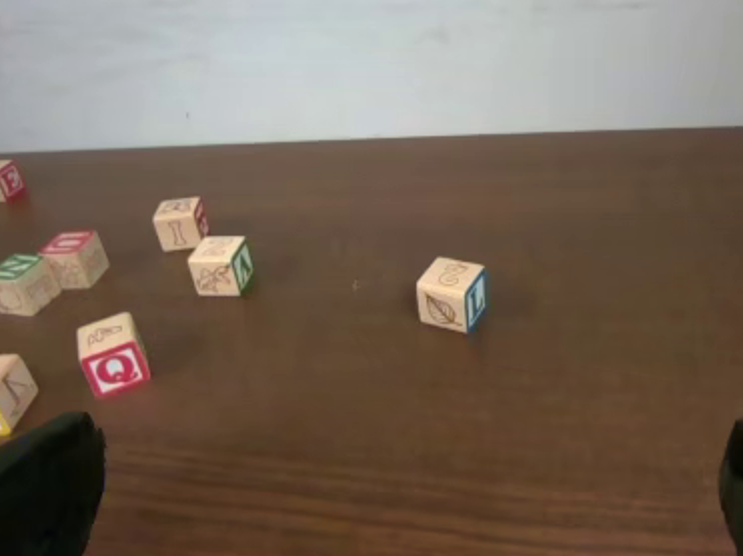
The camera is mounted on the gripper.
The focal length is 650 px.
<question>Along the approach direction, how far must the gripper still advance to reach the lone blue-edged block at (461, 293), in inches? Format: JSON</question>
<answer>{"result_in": 9.4}</answer>
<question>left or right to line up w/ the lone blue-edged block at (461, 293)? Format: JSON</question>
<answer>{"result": "right"}</answer>
